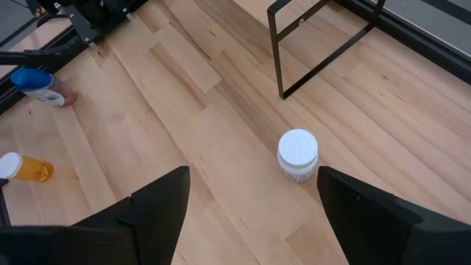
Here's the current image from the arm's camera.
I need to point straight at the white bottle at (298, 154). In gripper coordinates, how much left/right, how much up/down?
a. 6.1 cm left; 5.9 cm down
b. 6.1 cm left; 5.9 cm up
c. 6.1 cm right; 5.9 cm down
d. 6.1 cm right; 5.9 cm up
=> c
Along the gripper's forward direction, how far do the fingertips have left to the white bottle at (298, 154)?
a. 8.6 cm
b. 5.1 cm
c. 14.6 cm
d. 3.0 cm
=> c
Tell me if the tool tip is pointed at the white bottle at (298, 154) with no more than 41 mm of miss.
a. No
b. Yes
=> a
